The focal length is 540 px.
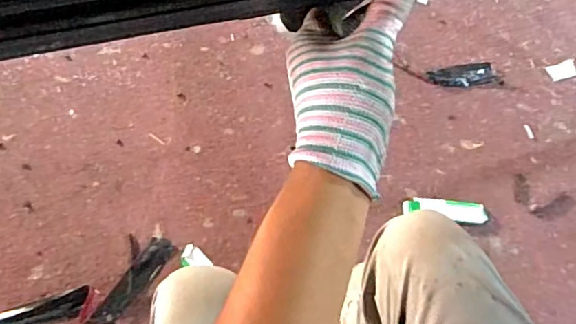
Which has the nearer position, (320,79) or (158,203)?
(320,79)

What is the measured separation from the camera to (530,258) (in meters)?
1.256

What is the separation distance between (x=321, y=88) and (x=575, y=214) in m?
1.210

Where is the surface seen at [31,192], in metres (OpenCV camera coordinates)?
(-0.596, 0.072, 1.234)

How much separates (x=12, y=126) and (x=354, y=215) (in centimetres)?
121.9

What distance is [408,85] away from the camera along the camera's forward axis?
1463 millimetres

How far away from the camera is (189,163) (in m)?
1.285

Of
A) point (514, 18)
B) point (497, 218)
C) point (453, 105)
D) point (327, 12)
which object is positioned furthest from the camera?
point (514, 18)

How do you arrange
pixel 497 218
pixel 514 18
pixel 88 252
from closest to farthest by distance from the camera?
pixel 88 252 < pixel 497 218 < pixel 514 18

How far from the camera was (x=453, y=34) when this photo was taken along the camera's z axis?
157.9 cm

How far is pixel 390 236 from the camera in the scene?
25.90 inches

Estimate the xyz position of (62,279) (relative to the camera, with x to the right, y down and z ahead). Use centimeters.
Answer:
(-47.5, 24.8, 112.9)

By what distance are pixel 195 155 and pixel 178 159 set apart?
4.1 centimetres

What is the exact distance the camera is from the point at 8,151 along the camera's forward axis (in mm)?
1275

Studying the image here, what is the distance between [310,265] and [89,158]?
107.1cm

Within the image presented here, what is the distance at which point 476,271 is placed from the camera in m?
0.589

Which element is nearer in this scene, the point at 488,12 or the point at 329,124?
the point at 329,124

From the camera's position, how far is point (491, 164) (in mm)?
1387

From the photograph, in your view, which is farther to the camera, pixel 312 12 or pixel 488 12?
pixel 488 12

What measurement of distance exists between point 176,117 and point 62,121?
0.278m

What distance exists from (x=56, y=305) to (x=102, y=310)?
9.4 centimetres

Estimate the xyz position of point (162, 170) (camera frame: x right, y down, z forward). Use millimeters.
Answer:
(-301, 20, 1282)

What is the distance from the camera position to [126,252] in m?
1.180
